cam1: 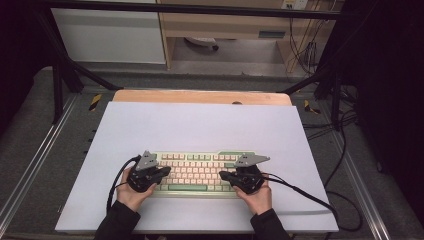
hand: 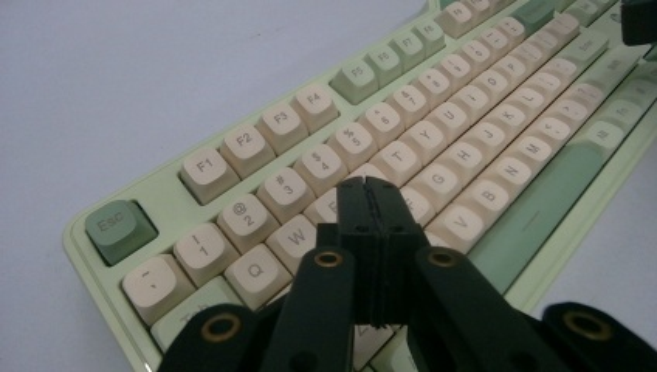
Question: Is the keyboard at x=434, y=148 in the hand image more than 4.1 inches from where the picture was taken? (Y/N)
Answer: Y

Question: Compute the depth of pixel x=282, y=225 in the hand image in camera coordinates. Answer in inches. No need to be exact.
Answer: 5

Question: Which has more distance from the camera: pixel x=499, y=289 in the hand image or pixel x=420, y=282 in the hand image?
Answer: pixel x=499, y=289 in the hand image

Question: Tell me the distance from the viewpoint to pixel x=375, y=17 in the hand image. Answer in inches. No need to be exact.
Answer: 10

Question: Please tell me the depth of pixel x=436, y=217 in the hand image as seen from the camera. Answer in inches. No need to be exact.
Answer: 5

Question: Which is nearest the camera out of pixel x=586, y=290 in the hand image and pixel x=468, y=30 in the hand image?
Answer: pixel x=586, y=290 in the hand image

